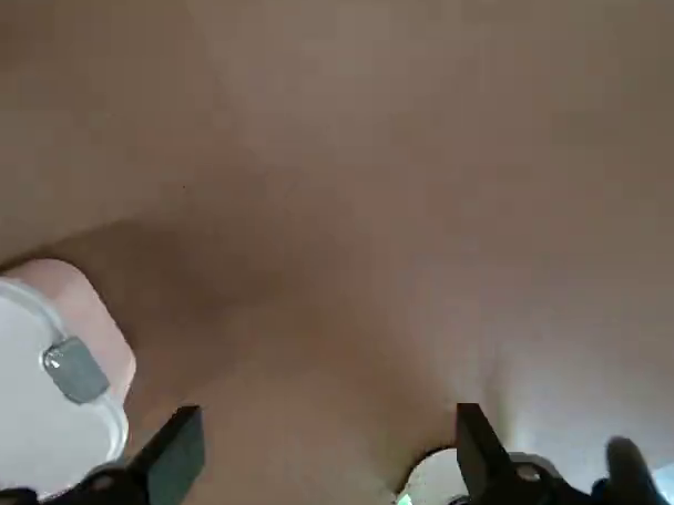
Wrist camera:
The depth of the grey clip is 16.7 inches.
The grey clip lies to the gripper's left.
